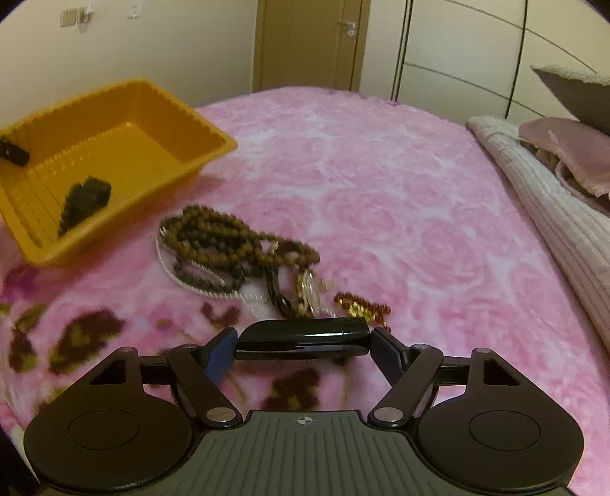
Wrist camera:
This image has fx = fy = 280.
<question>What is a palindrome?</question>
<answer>A palindrome is a word or phrase that reads the same forwards and backwards.</answer>
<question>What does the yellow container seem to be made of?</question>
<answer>It seems to be made of plastic.</answer>
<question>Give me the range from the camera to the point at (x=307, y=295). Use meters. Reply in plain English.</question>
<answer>Roughly 0.176 metres.</answer>
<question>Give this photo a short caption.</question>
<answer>Beaded jewelry on a pink floral bed</answer>
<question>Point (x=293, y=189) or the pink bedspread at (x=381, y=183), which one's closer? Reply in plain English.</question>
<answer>Point (x=293, y=189), I think.</answer>
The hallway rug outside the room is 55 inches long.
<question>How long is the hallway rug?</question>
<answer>The hallway rug is 55 inches long.</answer>
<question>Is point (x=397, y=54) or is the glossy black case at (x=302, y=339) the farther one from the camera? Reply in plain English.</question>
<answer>Point (x=397, y=54), it's more distant.</answer>
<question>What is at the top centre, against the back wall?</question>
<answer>A closed door</answer>
